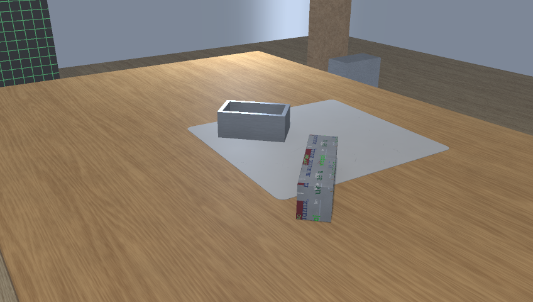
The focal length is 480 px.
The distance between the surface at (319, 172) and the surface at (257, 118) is 0.284 m.
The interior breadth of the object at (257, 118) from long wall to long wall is 0.064 m.
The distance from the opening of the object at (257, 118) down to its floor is 0.048 m.
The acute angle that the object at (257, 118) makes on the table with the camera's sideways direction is 10 degrees.
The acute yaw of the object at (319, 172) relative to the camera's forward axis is 9 degrees.
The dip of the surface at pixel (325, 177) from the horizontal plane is 0 degrees.
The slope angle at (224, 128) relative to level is 90 degrees.
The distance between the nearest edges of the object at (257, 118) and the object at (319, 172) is 0.110 m.
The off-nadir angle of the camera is 66 degrees.
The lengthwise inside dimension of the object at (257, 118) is 0.124 m.
